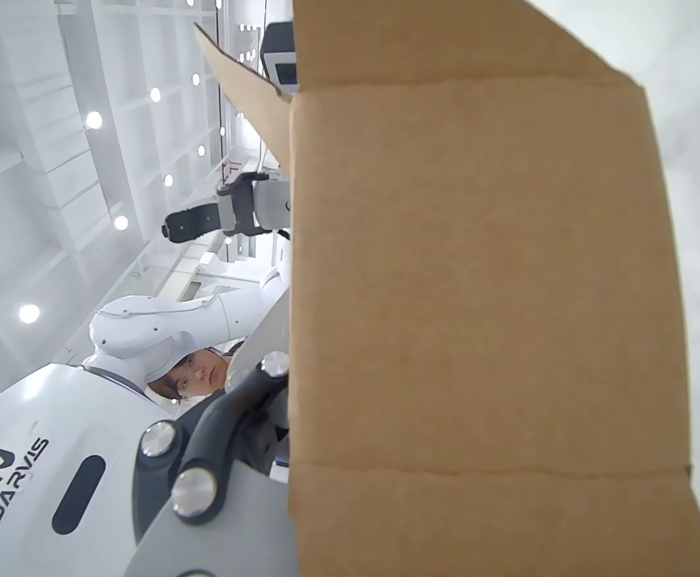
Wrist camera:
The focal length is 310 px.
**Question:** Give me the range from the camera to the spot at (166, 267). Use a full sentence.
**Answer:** Looking through the camera, the spot at (166, 267) is about 17.6 ft away.

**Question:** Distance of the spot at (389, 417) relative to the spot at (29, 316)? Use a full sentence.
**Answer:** The spot at (29, 316) and the spot at (389, 417) sit about 16.5 ft from each other.

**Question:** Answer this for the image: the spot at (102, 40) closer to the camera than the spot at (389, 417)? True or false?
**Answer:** False.

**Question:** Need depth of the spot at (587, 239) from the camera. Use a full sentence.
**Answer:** The image puts the spot at (587, 239) at a depth of 0.2 ft.

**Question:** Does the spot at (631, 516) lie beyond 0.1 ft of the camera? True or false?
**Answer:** True.

